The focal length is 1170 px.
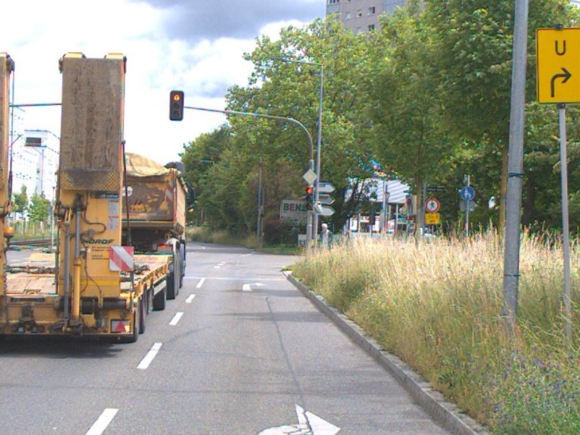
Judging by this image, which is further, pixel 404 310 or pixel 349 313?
pixel 349 313

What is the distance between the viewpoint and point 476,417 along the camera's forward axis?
29.2 ft

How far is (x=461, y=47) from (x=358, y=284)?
4431mm

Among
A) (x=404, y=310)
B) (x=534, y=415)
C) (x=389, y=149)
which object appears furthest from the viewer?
(x=389, y=149)

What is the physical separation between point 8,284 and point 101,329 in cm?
139

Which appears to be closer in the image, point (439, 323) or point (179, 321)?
point (439, 323)

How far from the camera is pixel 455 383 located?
32.4 feet

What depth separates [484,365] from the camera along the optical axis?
9.00 m

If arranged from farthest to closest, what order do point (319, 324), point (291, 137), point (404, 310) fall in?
1. point (291, 137)
2. point (319, 324)
3. point (404, 310)

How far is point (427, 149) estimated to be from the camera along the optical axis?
29869mm

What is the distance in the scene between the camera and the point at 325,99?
249ft

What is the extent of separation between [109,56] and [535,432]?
869 centimetres

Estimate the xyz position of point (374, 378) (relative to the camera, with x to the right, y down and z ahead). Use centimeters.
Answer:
(90, 163, 1237)

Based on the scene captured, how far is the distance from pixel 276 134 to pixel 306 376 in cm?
6658

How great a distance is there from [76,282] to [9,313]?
97 centimetres

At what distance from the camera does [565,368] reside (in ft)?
25.0

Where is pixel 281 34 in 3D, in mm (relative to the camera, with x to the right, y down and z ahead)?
(-579, -11734, 78637)

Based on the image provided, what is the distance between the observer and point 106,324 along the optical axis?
14.0 m

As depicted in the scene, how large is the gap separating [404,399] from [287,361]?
10.8 ft

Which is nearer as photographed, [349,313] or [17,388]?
[17,388]

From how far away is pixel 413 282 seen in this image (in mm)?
15422

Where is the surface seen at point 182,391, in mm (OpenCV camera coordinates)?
(-1042, 1613, 11297)

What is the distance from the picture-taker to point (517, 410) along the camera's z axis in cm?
677
